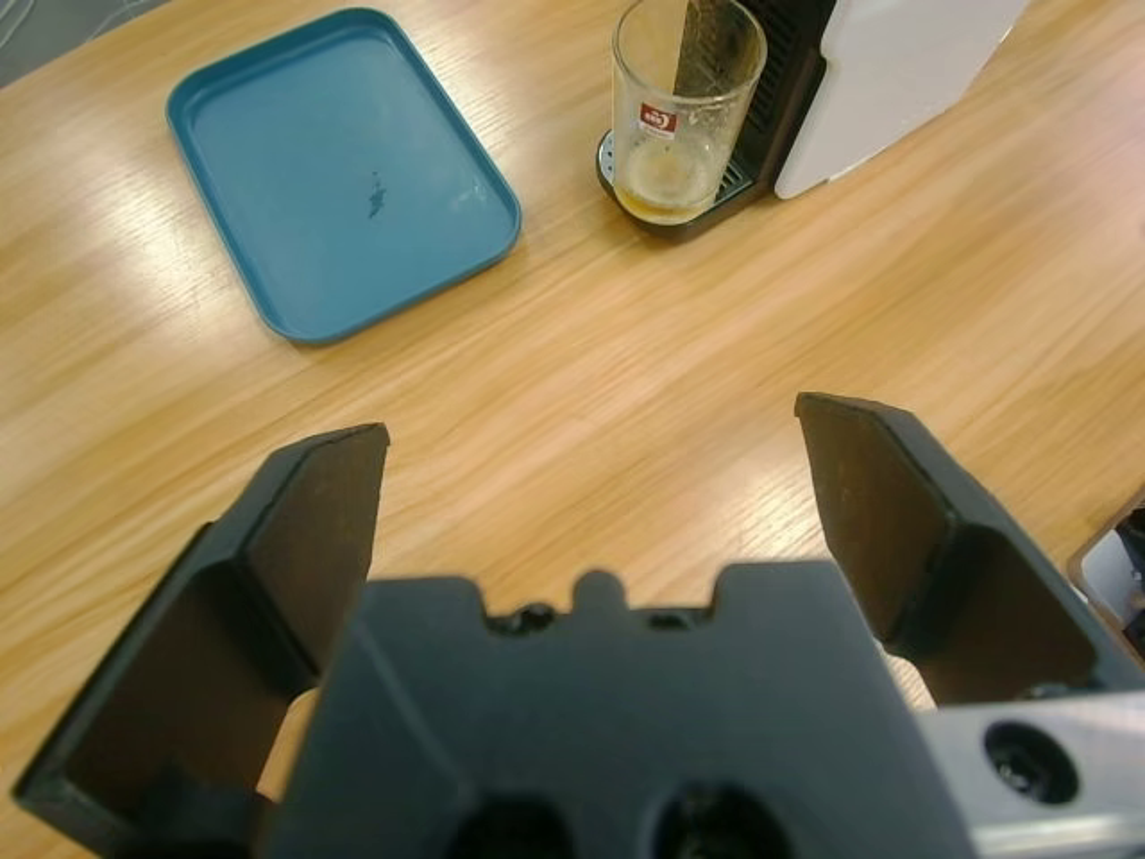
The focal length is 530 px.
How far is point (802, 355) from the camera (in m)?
0.327
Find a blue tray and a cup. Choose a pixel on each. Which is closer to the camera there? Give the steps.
Blue tray: pixel (355, 197), depth ≈ 34.7 cm
Cup: pixel (689, 58), depth ≈ 28.3 cm
Depths: 28.3 < 34.7
Closer: cup
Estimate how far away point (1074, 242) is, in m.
0.352
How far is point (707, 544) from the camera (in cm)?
29.6
